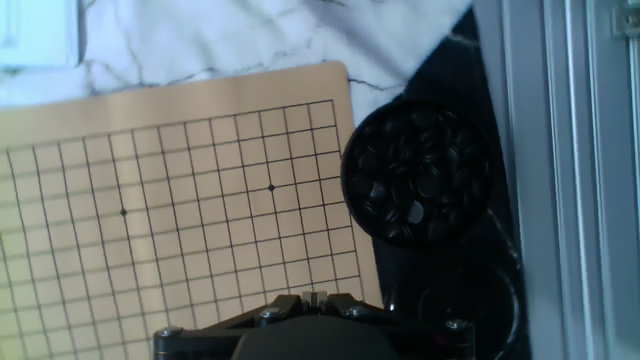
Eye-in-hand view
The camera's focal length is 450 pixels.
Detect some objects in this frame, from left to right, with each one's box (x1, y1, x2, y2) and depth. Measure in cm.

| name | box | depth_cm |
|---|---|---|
| wooden go board | [0, 63, 381, 359] | 41.2 |
| black bowl | [341, 100, 495, 248] | 38.4 |
| black go stone | [350, 175, 373, 197] | 38.2 |
| black go stone | [358, 152, 380, 173] | 38.2 |
| black go stone | [362, 200, 379, 217] | 38.1 |
| black go stone | [367, 140, 391, 157] | 38.1 |
| black go stone | [369, 182, 388, 202] | 38.3 |
| black go stone | [380, 203, 400, 223] | 38.2 |
| black go stone | [384, 223, 402, 239] | 38.1 |
| black go stone | [384, 118, 405, 138] | 37.9 |
| black bowl | [387, 249, 524, 359] | 42.4 |
| black go stone | [391, 177, 412, 206] | 38.4 |
| black go stone | [406, 201, 424, 224] | 38.4 |
| black go stone | [410, 108, 440, 129] | 38.1 |
| black go stone | [416, 175, 442, 198] | 38.4 |
| black go stone | [428, 218, 449, 243] | 38.2 |
| black go stone | [448, 209, 464, 228] | 38.1 |
| black go stone | [453, 166, 471, 189] | 38.0 |
| black go stone | [456, 129, 474, 149] | 37.9 |

